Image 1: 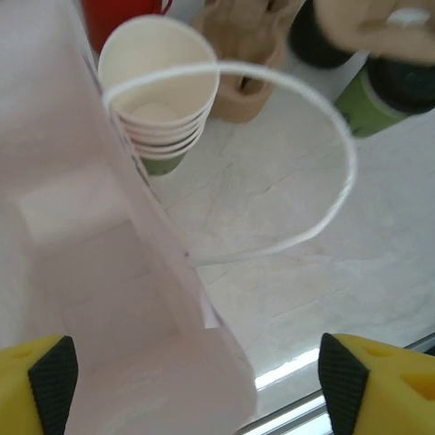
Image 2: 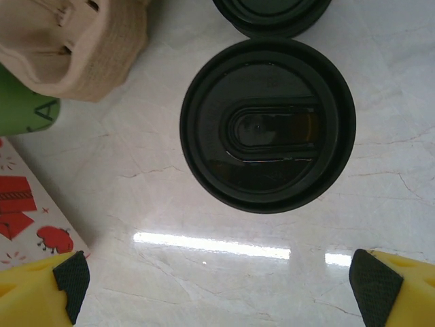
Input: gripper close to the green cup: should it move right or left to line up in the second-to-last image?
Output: right
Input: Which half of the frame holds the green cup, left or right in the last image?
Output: left
